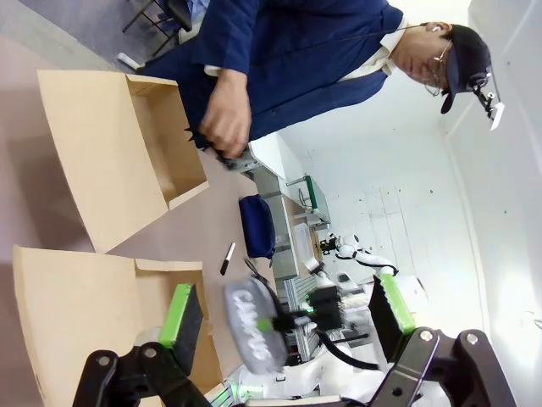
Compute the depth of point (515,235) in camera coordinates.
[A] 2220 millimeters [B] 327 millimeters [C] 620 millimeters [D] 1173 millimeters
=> A
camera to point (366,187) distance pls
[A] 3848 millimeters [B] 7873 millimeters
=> A
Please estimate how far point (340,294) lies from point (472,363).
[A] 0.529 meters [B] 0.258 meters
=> A
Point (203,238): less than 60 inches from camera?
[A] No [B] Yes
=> B
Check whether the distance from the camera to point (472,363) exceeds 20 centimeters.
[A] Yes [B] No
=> B
